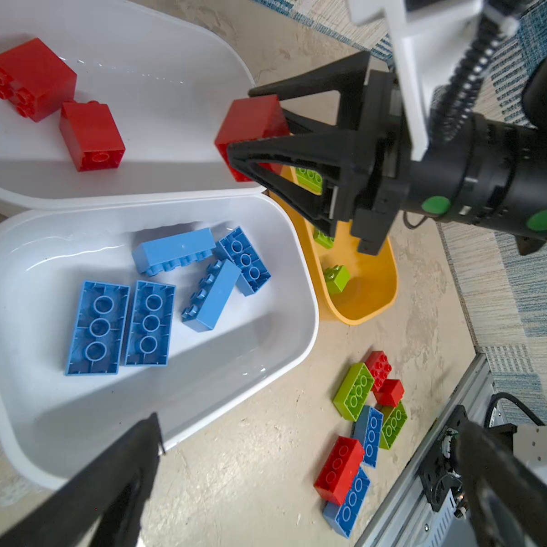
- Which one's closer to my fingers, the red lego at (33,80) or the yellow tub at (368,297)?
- The red lego
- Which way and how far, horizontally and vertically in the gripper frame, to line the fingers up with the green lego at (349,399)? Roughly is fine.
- 5 centimeters to the right and 24 centimeters down
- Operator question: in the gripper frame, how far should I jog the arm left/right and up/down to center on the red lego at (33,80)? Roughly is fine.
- 20 centimeters to the left and 10 centimeters up
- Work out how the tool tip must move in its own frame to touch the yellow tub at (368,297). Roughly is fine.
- 9 centimeters to the right, 16 centimeters down and 32 centimeters forward
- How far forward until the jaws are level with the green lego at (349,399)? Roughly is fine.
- 22 centimeters
